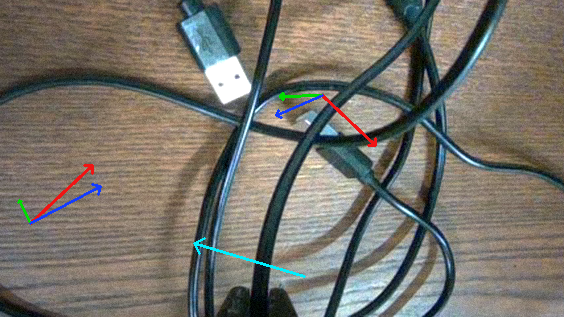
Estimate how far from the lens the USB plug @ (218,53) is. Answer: 13.8 cm
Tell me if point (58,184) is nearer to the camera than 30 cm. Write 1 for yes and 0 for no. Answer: 1
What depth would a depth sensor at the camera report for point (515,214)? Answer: 18.1 cm
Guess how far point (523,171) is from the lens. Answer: 17.5 cm
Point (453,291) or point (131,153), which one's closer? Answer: point (131,153)
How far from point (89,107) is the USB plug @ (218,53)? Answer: 4.6 cm
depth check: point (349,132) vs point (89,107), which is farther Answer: point (349,132)
